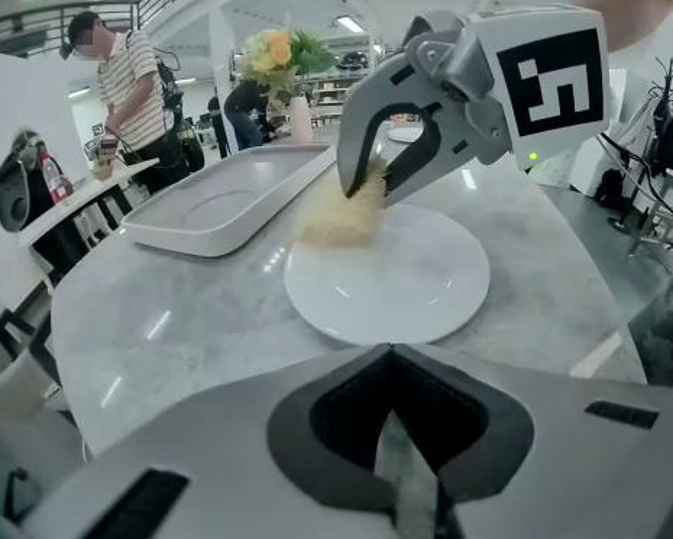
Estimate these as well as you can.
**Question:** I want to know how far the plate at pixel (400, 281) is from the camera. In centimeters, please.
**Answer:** I'd estimate 15.2 centimeters.

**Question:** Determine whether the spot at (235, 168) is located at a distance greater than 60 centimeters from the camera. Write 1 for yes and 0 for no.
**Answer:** 0

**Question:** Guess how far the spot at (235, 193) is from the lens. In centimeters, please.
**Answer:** It's about 30.4 centimeters away.

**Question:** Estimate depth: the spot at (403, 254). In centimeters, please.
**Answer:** It's about 17.2 centimeters away.

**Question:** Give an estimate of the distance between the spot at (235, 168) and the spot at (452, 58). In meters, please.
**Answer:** Looks like 0.437 meters.

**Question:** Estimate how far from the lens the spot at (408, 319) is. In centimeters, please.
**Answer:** About 12.7 centimeters.

